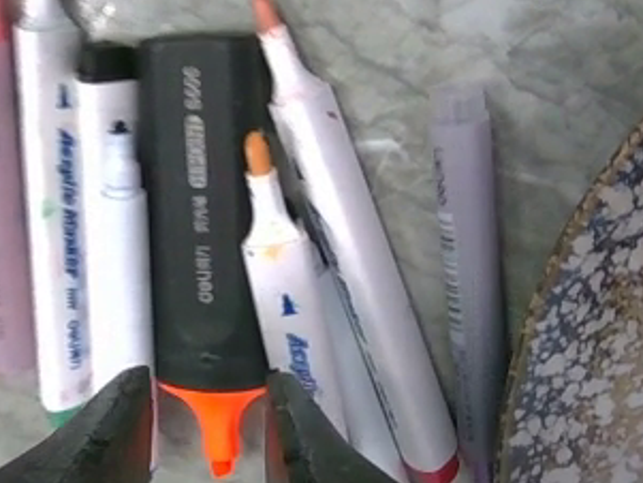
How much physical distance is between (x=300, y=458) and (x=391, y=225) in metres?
0.086

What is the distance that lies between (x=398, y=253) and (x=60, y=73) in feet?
0.257

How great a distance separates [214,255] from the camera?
6.63 inches

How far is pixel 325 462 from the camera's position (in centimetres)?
9.8

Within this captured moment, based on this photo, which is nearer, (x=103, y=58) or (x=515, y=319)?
(x=103, y=58)

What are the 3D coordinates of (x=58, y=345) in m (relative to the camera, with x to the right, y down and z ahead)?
(-0.059, 0.023, 0.183)

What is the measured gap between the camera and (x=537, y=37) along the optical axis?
162 mm

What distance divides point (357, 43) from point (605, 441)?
0.096 meters

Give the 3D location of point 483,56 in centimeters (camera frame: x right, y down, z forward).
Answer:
(3.0, -3.5, 16.4)

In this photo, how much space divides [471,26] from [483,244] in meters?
0.041

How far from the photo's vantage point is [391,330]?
176 mm

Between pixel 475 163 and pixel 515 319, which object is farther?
pixel 515 319

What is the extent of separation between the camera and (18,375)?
0.200m

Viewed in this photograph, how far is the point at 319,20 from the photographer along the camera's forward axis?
0.539 feet

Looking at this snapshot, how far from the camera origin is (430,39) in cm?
16.4

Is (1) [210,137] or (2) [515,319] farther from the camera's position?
(2) [515,319]

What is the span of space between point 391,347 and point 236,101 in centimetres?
6.0

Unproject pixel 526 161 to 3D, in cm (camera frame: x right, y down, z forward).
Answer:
(4.0, -1.6, 17.1)

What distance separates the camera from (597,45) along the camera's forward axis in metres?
0.162

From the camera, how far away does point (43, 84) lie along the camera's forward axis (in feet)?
0.534
